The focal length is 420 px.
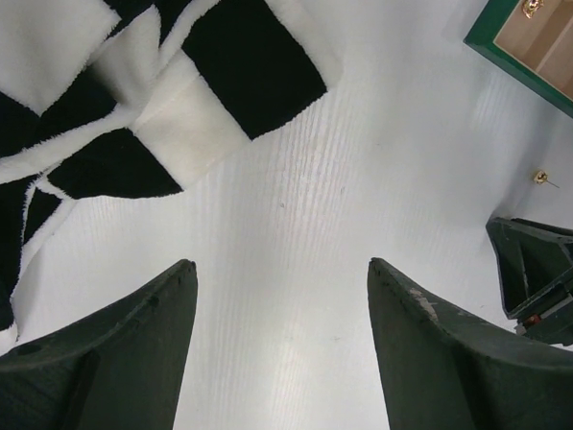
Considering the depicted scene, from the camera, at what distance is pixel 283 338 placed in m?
0.344

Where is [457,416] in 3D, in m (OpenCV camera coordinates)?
(0.030, 0.035, 0.071)

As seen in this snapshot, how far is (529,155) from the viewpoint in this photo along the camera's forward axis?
0.305 meters

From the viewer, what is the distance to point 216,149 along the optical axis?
251 millimetres

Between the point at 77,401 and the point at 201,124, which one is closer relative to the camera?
the point at 77,401

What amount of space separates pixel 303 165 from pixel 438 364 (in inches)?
8.14

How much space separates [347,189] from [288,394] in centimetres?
20.4

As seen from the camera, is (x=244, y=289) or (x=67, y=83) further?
(x=244, y=289)

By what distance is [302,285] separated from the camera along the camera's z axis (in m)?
0.322

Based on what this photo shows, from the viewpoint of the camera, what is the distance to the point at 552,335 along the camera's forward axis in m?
0.240

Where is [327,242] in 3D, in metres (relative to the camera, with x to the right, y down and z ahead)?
(0.030, 0.020, 0.308)

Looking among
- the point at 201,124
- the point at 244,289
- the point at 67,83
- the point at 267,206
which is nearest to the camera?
the point at 67,83

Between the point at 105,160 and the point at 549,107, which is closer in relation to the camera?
the point at 105,160

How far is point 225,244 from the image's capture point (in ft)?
0.962

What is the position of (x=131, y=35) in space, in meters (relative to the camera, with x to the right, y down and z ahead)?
(-0.072, -0.084, 0.193)

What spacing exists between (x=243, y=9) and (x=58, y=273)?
0.207 meters

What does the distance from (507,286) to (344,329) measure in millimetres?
131

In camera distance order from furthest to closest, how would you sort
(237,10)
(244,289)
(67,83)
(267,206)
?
(244,289) > (267,206) > (237,10) > (67,83)

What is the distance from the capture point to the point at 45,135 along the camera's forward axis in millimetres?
178

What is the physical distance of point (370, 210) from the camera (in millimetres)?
302

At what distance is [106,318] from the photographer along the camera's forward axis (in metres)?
0.090

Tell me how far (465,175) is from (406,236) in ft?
0.203

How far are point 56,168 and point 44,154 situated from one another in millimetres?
33
